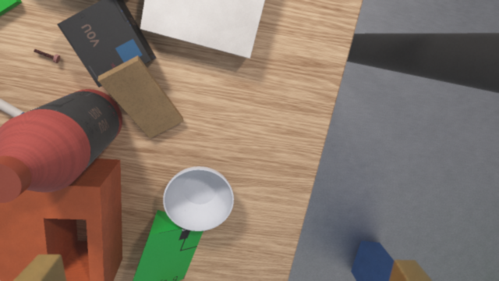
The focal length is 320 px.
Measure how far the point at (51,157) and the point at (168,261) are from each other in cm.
about 23.5cm
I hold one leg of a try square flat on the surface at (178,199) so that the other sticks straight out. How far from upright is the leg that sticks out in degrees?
about 43°
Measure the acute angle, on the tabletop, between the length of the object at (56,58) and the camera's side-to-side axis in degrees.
about 23°
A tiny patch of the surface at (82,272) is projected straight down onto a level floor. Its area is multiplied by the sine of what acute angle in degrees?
about 0°
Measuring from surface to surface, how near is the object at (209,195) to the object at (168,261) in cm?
about 0.6cm
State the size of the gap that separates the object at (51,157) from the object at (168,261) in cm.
about 10.9cm
